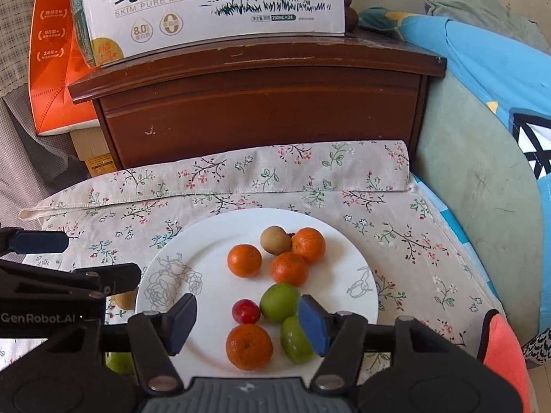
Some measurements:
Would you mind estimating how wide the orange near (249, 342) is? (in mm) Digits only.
32
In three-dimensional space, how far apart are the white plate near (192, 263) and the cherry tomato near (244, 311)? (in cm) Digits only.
8.6
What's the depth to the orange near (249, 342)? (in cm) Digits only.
18.0
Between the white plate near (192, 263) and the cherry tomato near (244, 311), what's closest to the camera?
cherry tomato
